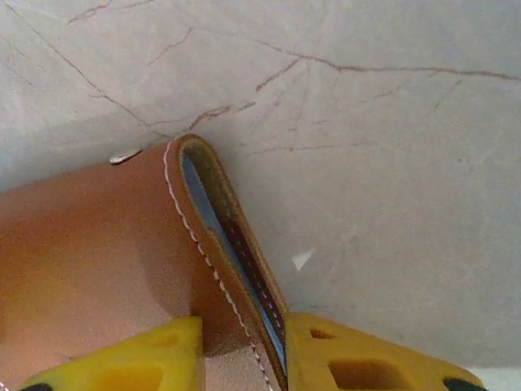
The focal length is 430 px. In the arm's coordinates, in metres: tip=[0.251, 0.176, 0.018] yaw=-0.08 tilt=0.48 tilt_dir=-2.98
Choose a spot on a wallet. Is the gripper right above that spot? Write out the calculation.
Wallet: at (40, 274)
Spot straight below the gripper: (245, 336)
Gap right in the picture ≈ -0.050 m
Gap up in the picture ≈ 0.006 m
Picture right, in the arm's axes = (cos(yaw), sin(yaw)) = (cos(-0.08), sin(-0.08)) = (0.997, -0.080)
Picture up, in the arm's axes = (-sin(yaw), cos(yaw)) = (0.080, 0.997)
Move = gap right × picture right + gap up × picture up = -0.050 × (0.997, -0.080) + 0.006 × (0.080, 0.997) = (-0.049, 0.010) m
New position = tip + move = (0.251, 0.176) + (-0.049, 0.010) = (0.202, 0.186) m
Distance to move = √((-0.049)² + 0.010²) = 0.050 m
Lined up (within 0.02 m)? 0.050 ≥ 0.02, so no
